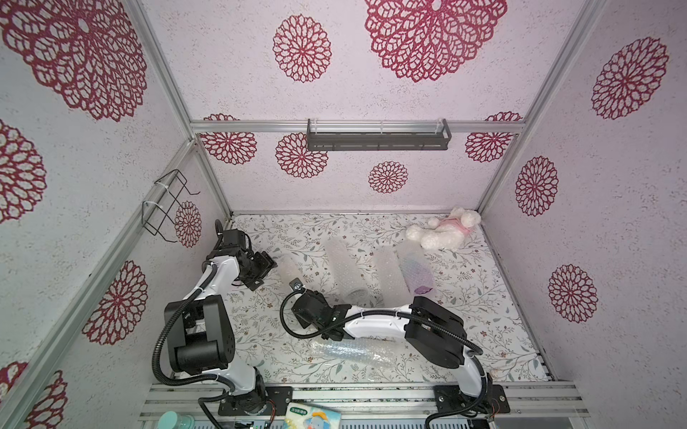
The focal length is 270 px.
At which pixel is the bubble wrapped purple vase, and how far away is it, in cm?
(417, 271), 93.0 cm
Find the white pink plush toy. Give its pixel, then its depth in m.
(444, 234), 1.010 m
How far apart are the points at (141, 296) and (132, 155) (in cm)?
38.7
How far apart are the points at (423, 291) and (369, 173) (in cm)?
53.2
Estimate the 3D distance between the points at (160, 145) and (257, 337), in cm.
67.7
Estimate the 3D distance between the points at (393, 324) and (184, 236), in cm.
80.8
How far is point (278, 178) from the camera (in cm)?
113.8
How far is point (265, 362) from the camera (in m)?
0.83
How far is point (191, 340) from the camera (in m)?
0.47
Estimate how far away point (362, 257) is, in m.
1.08
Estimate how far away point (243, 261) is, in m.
0.68
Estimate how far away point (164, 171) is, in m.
0.84
